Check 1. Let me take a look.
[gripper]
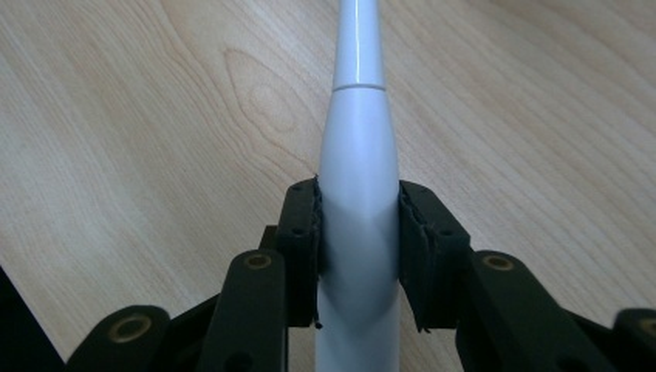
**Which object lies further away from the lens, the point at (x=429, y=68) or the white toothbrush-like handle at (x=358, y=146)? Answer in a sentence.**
That would be the point at (x=429, y=68).

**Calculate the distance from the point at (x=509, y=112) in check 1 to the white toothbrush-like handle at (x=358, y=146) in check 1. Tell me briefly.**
Looks like 0.079 metres.

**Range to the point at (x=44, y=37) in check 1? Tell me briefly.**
Estimated at 0.147 metres.

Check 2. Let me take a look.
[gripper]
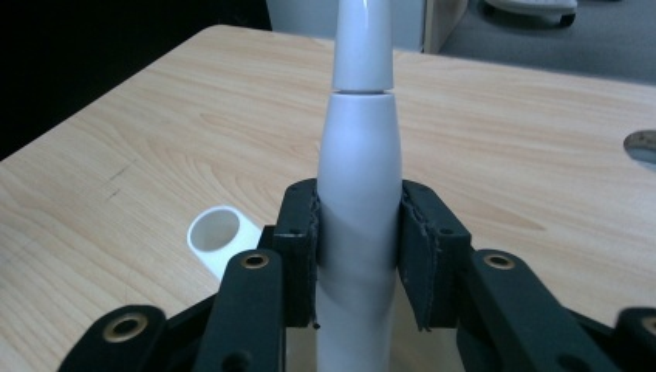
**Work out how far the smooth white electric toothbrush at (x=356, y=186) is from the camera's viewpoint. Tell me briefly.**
About 0.088 metres from the camera.

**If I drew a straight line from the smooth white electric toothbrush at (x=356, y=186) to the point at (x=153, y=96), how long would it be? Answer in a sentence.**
I'd say 0.385 metres.

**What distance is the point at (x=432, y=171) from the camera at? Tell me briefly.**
Somewhere near 0.258 metres.

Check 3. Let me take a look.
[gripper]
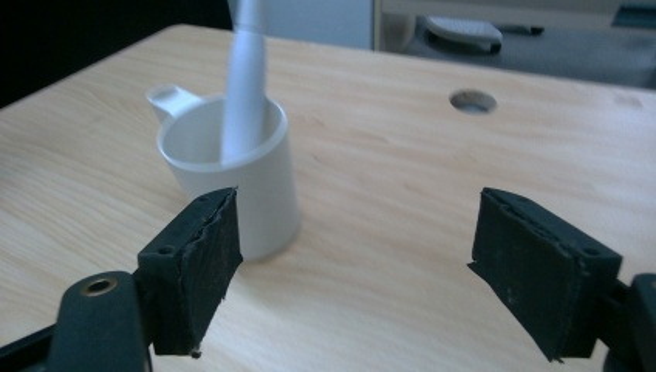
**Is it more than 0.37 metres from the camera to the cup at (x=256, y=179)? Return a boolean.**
False

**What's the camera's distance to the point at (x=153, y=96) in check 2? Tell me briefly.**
0.393 metres.

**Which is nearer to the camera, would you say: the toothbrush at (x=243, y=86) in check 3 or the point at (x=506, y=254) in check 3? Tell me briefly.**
the point at (x=506, y=254) in check 3

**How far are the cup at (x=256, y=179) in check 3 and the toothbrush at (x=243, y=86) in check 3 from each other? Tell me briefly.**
Around 0.065 metres, point to point.

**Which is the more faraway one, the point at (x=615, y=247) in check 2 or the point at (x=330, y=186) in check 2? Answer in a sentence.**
The point at (x=615, y=247) in check 2 is more distant.

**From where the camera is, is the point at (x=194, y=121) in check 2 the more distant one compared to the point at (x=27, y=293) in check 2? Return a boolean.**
True

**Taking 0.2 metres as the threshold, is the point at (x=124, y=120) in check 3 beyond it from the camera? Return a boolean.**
True

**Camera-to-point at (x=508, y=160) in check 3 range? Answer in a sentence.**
I'd estimate 0.300 metres.

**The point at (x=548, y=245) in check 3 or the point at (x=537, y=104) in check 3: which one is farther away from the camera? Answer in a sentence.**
That would be the point at (x=537, y=104) in check 3.

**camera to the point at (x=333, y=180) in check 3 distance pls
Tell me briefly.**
Somewhere near 0.300 metres.

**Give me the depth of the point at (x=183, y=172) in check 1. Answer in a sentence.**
The point at (x=183, y=172) in check 1 sits about 0.138 metres away.

